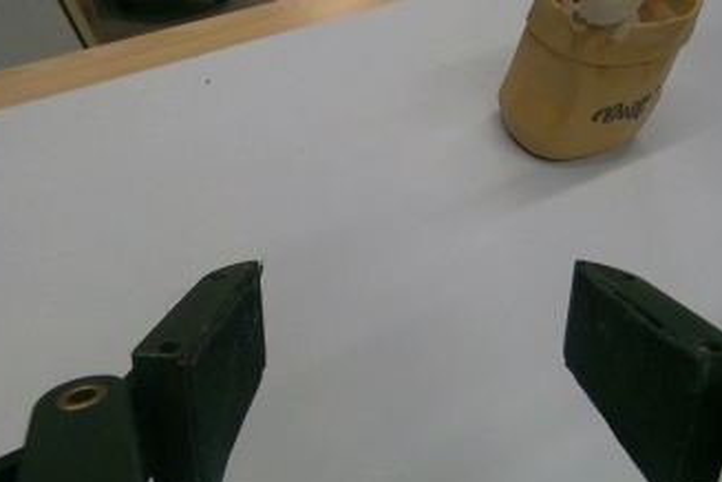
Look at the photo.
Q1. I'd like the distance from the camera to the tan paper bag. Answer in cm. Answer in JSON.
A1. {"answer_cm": 24}

